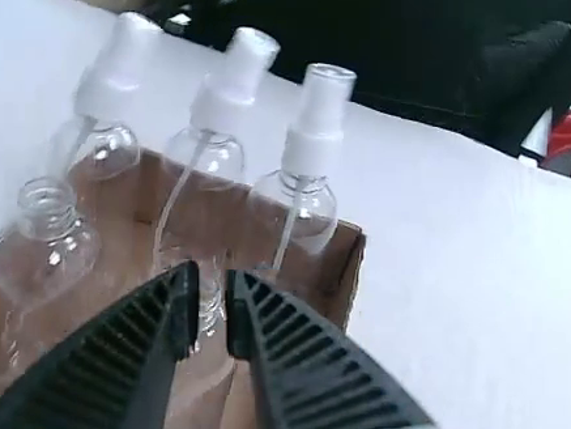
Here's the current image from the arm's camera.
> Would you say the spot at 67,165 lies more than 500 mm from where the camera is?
no
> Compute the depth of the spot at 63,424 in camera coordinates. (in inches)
3.2
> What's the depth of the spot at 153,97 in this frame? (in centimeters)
44.7
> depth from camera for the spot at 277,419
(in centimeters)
9.0
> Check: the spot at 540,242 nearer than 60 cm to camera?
yes
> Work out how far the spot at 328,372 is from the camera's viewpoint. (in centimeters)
10.1
